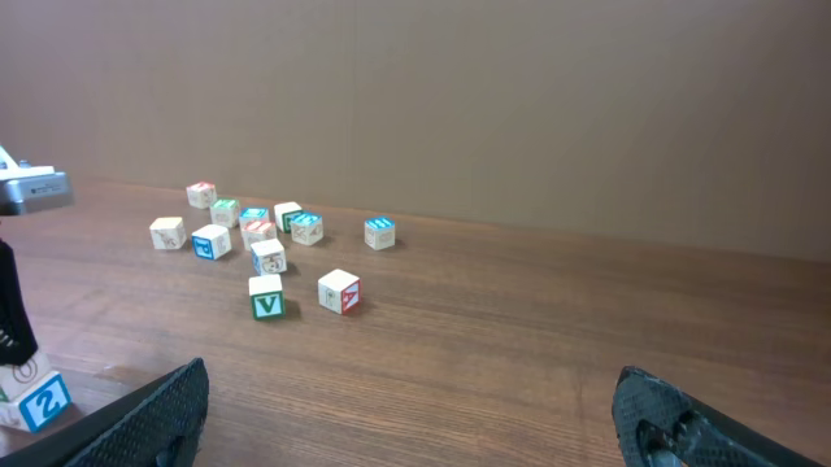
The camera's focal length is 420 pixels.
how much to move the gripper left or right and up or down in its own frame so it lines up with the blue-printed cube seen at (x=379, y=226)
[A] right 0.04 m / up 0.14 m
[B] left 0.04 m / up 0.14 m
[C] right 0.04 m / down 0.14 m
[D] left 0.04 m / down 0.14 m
D
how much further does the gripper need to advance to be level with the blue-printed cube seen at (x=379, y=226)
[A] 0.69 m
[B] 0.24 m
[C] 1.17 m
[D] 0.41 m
D
